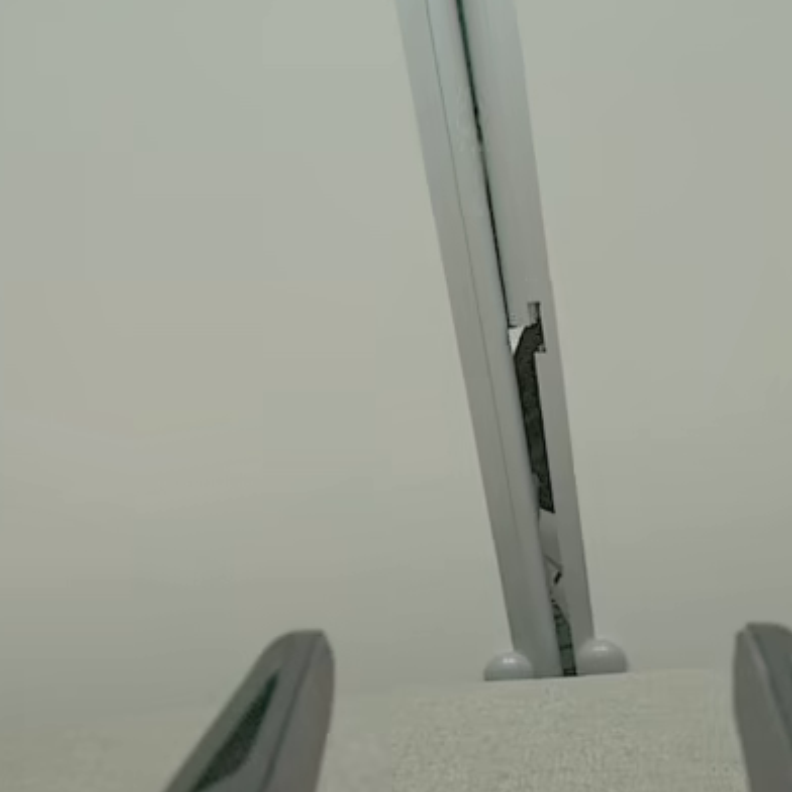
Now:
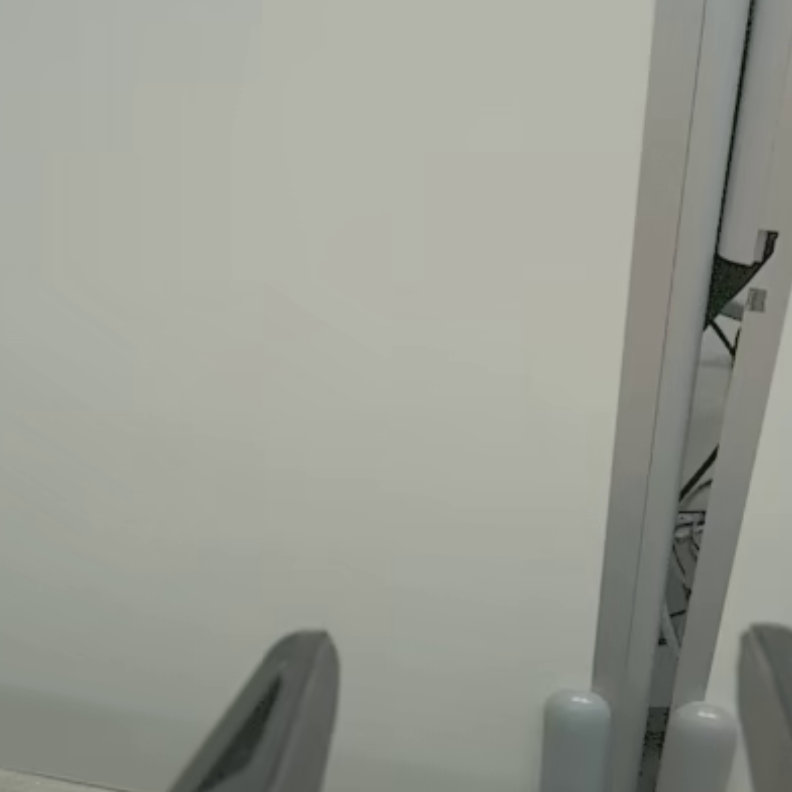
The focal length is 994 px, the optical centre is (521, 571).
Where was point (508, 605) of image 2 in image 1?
[442, 611]
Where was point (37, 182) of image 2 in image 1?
[76, 397]
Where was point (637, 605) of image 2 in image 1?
[528, 585]
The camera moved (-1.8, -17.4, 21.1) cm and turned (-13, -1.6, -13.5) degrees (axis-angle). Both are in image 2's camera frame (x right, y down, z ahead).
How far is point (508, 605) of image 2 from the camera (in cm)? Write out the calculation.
Same point in image 1: (442, 611)
Lens distortion: small
Corrected for the turn = (442, 611) rotated by (13, 1.6, 13.5) degrees = (488, 369)
Shift in y = 369 - 605 = -236 px
Pixels from centre = 369 - 571 = -202 px
Depth = (focal length * move down - pixels from centre * move ahead) / shift = (994 * (-17.4) - (-202) * 21.1) / (-236) = (-17295.6 - (-4262.2)) / (-236) = -13033.4 / (-236) = 55.2 cm
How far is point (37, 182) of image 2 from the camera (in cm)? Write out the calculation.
Same point in image 1: (76, 397)
Lens distortion: small
Corrected for the turn = (76, 397) rotated by (13, 1.6, 13.5) degrees = (158, 50)
Shift in y = 50 - 182 = -132 px
Pixels from centre = 50 - 571 = -521 px
Depth = (focal length * move down - pixels from centre * move ahead) / shift = (994 * (-17.4) - (-521) * 21.1) / (-132) = (-17295.6 - (-10993.1)) / (-132) = -6302.5 / (-132) = 47.7 cm
